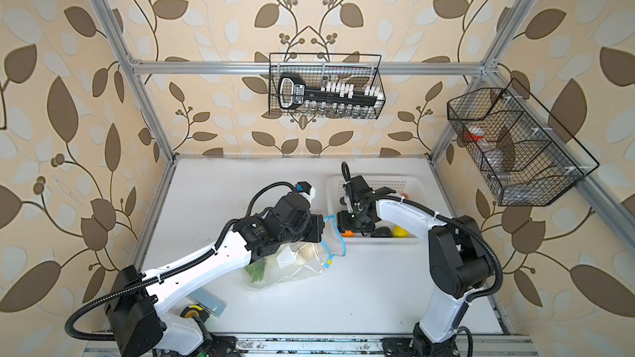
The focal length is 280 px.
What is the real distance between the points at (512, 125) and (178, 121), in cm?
114.0
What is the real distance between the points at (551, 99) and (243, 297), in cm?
100.7
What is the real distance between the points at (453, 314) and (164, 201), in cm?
100.0
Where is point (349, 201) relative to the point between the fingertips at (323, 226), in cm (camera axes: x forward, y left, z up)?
4.9, -8.2, 6.4
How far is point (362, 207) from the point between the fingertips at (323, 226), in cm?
11.6
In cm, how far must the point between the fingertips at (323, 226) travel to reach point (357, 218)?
11.8
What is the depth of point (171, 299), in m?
0.426
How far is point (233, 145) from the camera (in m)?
1.219
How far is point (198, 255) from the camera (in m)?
0.479
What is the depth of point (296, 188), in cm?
67.1
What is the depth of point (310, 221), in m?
0.663
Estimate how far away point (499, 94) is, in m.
0.840
